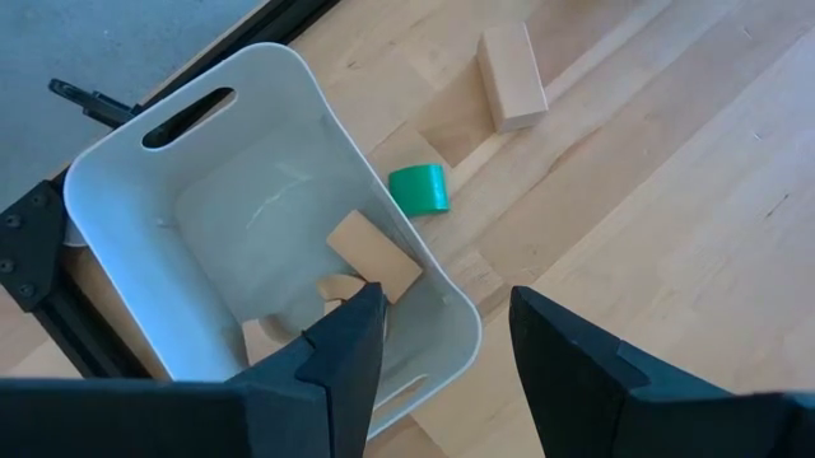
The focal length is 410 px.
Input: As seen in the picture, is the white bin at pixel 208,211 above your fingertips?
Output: Yes.
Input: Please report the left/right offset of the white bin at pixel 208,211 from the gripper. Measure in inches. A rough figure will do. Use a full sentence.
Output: The lateral move that lines the hand up with the white bin at pixel 208,211 is 6 in to the left.
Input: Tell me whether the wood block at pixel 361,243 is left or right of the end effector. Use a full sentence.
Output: Aligning the TCP with the wood block at pixel 361,243 requires a shift to the left.
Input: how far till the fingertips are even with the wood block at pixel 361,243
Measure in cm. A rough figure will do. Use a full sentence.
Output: The axial distance from the jaws to the wood block at pixel 361,243 is 15 cm.
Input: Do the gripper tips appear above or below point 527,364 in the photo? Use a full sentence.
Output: In the photo, the gripper tips are above point 527,364.
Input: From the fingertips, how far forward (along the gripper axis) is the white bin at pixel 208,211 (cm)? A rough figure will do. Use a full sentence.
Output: The axial distance from the jaws to the white bin at pixel 208,211 is 17 cm.
